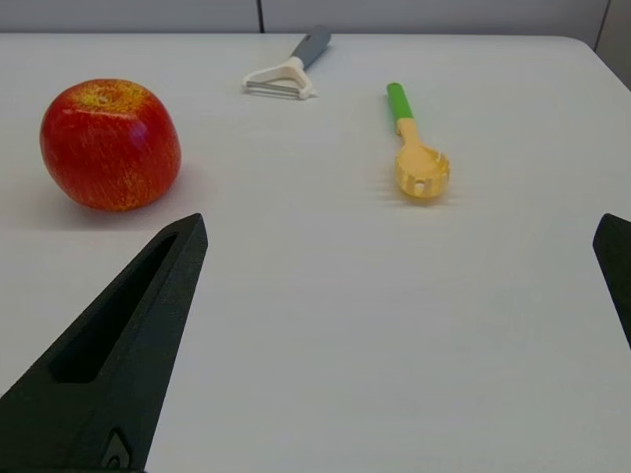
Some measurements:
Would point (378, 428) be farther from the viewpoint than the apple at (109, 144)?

no

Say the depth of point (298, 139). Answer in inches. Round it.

17 in

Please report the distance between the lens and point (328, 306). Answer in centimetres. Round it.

29 cm

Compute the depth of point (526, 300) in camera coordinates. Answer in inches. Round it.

11 in

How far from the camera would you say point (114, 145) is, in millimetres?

325 mm

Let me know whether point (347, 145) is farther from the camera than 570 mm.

no

